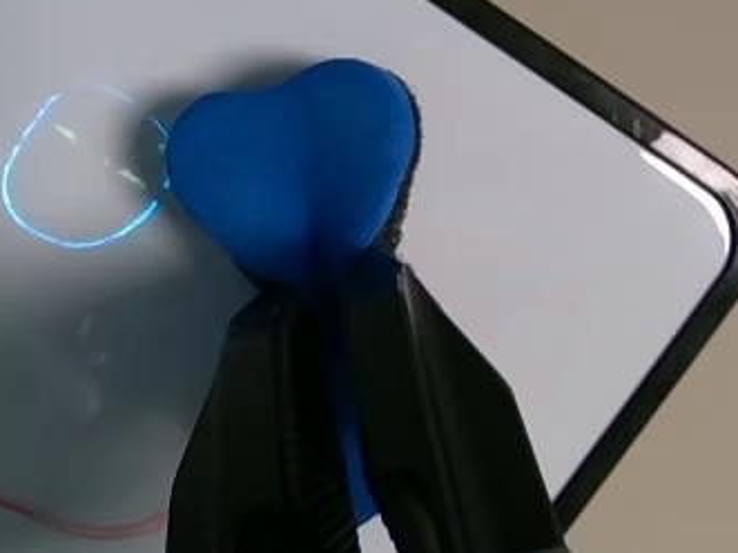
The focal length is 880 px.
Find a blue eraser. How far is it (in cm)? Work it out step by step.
Position in the image: (290, 172)
Opposite edges: (191, 215), (418, 152)
Size in pixels = √((418 - 191)² + (215 - 152)²) = 236 px
Real size ≈ 3.7 cm
Depth = focal length × real size / size in pixels = 880 × 3.7 / 236 = 13.8 cm
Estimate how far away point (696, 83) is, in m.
0.17
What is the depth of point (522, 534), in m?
0.08
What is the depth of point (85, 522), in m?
0.17
